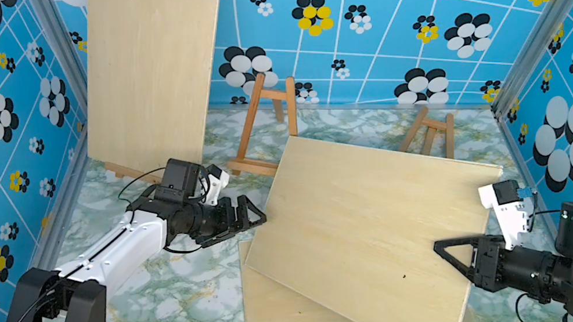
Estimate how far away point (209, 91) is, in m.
0.895
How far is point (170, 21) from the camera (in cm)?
86.1
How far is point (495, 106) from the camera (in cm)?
124.1
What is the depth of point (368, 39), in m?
1.107
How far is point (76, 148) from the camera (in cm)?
119.4
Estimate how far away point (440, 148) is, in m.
1.136
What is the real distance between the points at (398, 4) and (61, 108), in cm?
89.8
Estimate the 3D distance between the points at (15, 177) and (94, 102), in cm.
23.1
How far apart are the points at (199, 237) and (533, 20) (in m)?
0.942
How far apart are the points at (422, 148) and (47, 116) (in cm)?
95.8
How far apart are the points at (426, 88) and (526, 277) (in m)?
0.774
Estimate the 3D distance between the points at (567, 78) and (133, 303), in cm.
110.0
